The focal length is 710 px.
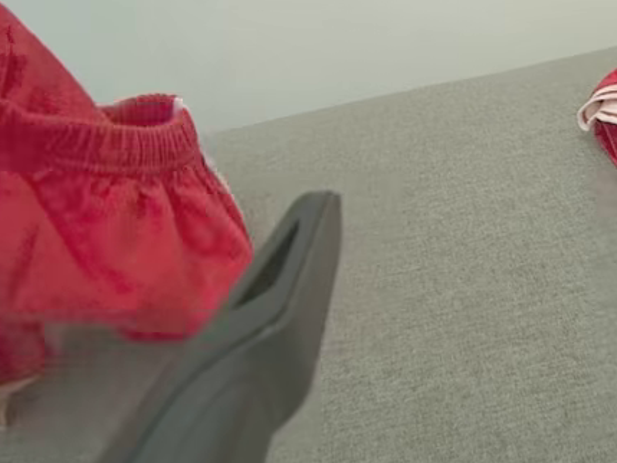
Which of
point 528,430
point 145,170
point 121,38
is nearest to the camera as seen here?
point 528,430

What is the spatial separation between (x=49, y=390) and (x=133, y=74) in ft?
1.466

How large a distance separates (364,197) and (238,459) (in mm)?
308

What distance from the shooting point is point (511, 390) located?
0.248 metres

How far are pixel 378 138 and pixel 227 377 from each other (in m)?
0.370

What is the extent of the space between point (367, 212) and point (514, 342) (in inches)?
4.95

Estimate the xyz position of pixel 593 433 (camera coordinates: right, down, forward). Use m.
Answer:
(0.093, 0.069, 0.225)

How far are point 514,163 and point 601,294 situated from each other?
11.9 cm

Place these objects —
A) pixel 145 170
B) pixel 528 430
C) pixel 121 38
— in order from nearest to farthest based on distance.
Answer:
pixel 528 430, pixel 145 170, pixel 121 38

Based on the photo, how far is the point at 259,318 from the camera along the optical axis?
8.9cm

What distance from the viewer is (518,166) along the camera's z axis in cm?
36.4

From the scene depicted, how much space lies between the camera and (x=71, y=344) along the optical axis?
0.345m

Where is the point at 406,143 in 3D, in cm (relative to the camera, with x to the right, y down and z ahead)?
(5.8, -5.4, 42.7)

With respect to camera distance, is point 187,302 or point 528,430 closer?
point 528,430

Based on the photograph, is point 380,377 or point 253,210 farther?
point 253,210

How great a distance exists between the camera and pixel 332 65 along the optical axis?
0.689 m

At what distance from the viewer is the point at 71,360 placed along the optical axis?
13.21 inches

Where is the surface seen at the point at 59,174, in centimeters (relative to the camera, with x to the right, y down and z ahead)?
(-7.7, -1.9, 25.4)

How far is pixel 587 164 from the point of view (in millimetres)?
348

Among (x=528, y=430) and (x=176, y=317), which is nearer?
(x=528, y=430)

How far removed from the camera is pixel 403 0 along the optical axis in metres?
0.650

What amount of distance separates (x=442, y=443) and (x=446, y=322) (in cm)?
5.6

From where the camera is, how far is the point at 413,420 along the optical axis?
0.830ft
